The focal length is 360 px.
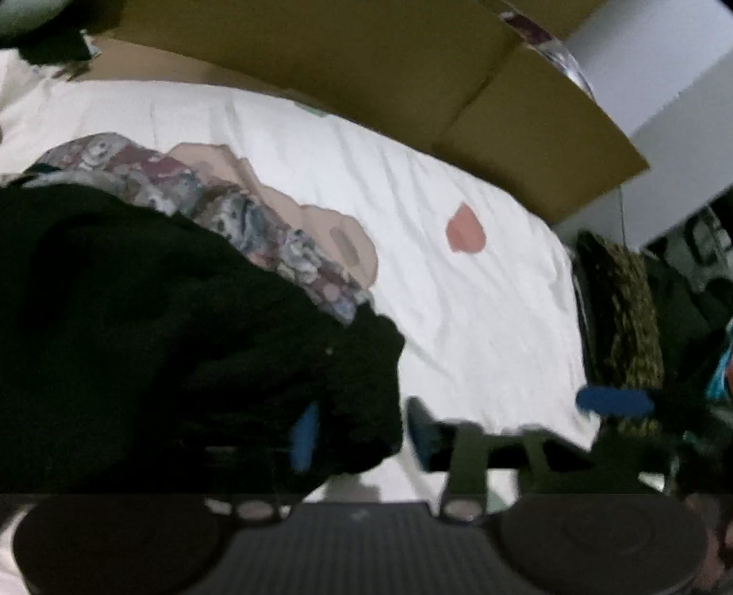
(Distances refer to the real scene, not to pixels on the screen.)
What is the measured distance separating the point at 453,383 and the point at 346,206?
0.183 meters

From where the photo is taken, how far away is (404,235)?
343mm

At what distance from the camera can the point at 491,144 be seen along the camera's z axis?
0.400 metres

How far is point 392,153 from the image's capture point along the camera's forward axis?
379 millimetres

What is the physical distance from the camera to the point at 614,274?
1.247 ft

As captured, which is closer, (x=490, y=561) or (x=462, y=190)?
(x=490, y=561)

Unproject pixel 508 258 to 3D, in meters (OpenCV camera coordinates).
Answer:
(0.162, -0.046, 0.386)

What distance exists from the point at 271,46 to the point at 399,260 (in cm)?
31.0

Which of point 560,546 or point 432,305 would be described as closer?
point 560,546

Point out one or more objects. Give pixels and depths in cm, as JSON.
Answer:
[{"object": "floral patterned panel", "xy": [237, 215], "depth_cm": 22.5}, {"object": "white printed bedsheet", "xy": [483, 329], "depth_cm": 32.4}]

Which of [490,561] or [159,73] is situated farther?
[159,73]

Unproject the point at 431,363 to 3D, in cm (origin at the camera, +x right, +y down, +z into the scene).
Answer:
(5.3, 5.3, 28.2)

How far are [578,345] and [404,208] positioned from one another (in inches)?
10.53

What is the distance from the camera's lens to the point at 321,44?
339mm

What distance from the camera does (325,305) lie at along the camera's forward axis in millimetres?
227

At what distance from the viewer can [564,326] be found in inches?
14.98

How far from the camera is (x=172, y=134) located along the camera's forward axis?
26.4cm

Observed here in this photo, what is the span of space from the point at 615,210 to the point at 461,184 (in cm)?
26.1
